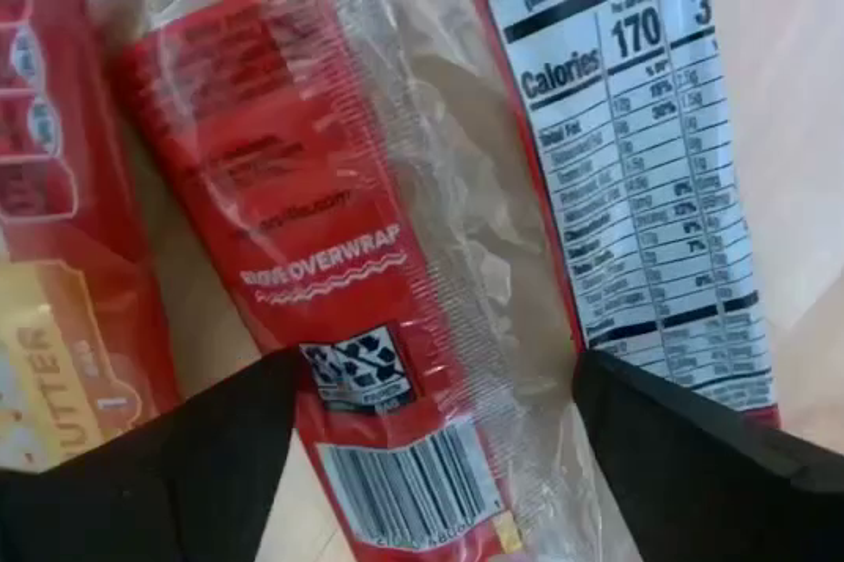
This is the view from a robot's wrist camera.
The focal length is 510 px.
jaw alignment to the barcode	Left by 0.6cm and down by 2.0cm.
